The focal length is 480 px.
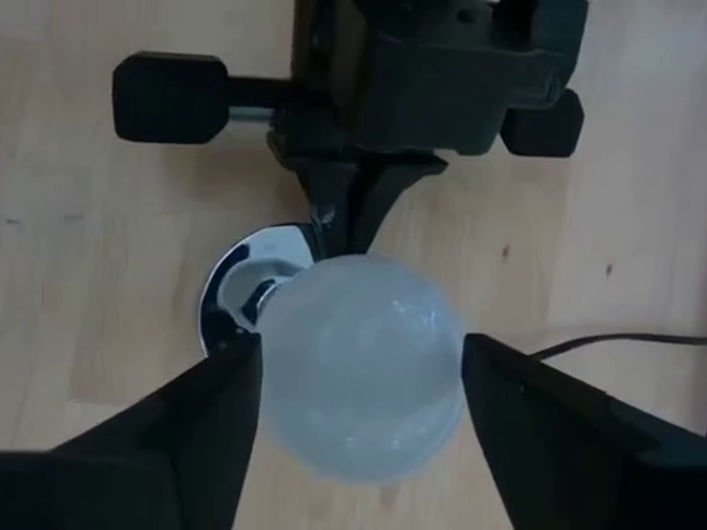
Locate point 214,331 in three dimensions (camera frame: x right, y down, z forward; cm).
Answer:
(-7.1, 3.4, 23.9)

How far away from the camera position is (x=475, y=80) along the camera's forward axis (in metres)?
0.13

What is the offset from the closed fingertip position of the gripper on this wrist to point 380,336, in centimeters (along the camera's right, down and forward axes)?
(0.5, -0.2, 0.6)

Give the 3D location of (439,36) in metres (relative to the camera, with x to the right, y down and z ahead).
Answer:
(0.021, -0.057, 0.120)

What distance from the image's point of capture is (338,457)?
11.3 centimetres

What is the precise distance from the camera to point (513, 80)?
130mm

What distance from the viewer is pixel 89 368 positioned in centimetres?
22.9

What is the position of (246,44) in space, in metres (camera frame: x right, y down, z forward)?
(-0.057, -0.118, 0.251)

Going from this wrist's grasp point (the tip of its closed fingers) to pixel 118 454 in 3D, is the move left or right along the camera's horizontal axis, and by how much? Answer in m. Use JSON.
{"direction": "left", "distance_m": 0.030}

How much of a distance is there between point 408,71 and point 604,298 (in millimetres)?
241

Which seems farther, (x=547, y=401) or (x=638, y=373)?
(x=638, y=373)

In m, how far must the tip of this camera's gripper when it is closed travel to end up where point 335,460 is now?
0.03

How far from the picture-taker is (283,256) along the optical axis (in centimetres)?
24.6

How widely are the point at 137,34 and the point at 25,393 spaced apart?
7.47 inches

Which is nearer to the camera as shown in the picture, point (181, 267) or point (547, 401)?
point (547, 401)

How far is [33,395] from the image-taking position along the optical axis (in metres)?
0.22

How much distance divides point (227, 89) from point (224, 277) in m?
0.10

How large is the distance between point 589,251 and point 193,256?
23.5cm

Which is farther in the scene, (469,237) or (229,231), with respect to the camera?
(469,237)

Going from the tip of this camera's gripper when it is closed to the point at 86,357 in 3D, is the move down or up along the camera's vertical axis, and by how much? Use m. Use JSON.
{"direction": "down", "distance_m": 0.027}

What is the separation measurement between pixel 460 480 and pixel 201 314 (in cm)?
17.6

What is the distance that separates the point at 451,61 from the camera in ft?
0.40

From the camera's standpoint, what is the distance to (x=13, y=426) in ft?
0.72

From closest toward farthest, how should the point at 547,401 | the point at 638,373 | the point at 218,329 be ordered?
the point at 547,401 < the point at 218,329 < the point at 638,373

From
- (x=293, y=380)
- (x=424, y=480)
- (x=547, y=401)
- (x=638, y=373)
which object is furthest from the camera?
(x=638, y=373)

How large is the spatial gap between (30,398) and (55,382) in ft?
0.05

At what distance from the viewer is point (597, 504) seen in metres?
0.07
